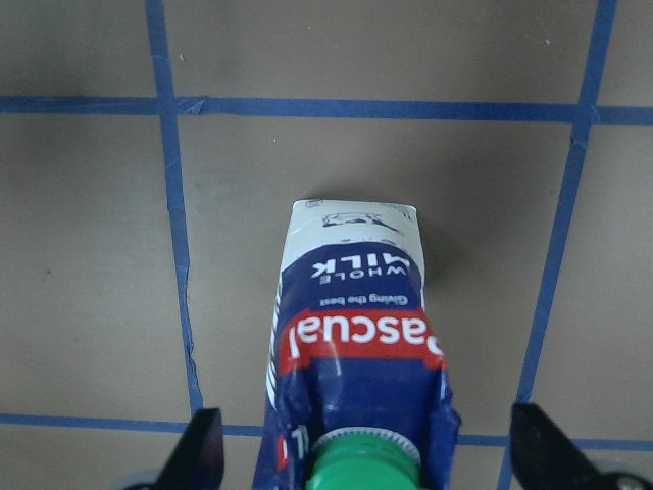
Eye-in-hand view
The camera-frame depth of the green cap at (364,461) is 4.7 in.
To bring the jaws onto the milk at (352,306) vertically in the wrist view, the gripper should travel 1.6 in up.
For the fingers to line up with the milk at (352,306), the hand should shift 0.2 in to the left.
